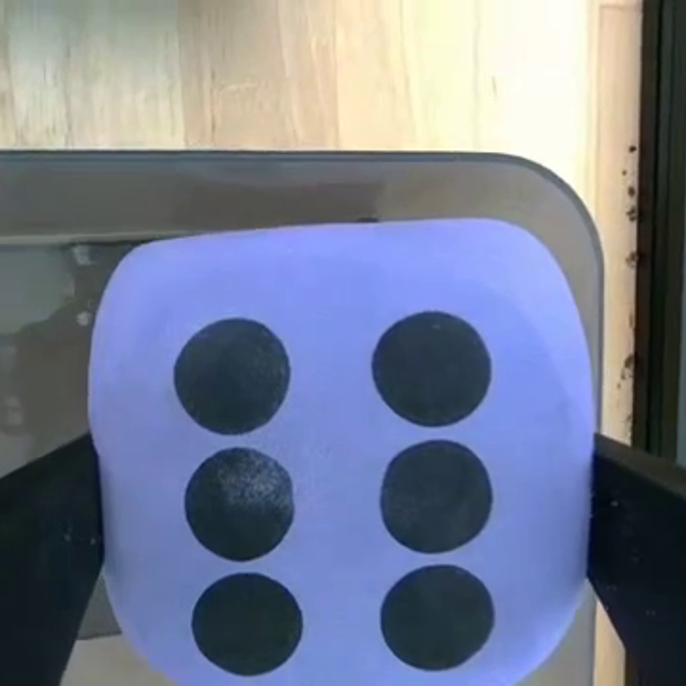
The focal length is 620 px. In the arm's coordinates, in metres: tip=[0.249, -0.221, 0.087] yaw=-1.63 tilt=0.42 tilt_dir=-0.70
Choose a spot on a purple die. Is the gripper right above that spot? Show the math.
Purple die: pixel (340, 448)
Where the gripper would land: (332, 451)
Error right in the picture ≈ -0.007 m
Error up in the picture ≈ 0.006 m
Picture right, in the arm's axes = (cos(yaw), sin(yaw)) = (cos(-1.63), sin(-1.63)) = (-0.059, -0.998)
Picture up, in the arm's axes = (-sin(yaw), cos(yaw)) = (0.998, -0.059)
Move = error right × picture right + error up × picture up = -0.007 × (-0.059, -0.998) + 0.006 × (0.998, -0.059) = (0.006, 0.007) m
Target = tip + move = (0.249, -0.221) + (0.006, 0.007) = (0.255, -0.214) m
Length of the move = √(0.006² + 0.007²) = 0.009 m
Lined up (within 0.02 m)? 0.009 < 0.02, so yes
